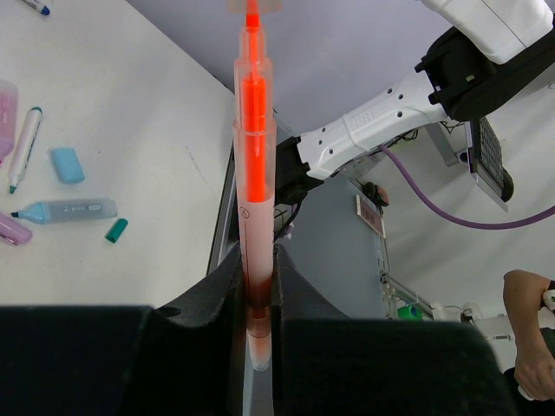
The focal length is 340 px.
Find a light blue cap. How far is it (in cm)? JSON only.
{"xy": [64, 156], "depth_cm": 38.4}
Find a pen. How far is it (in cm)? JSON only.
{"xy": [18, 166], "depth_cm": 34.7}
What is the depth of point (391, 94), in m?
0.425
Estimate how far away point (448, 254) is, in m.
1.477
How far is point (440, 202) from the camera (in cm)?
119.3
